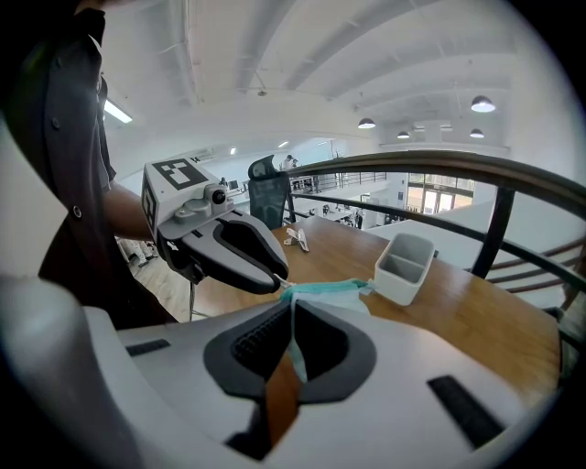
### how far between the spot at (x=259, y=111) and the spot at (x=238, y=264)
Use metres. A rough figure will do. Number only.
4.5

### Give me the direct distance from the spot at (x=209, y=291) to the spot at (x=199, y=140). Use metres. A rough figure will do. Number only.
4.0

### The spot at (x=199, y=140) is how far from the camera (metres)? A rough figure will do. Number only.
2.7

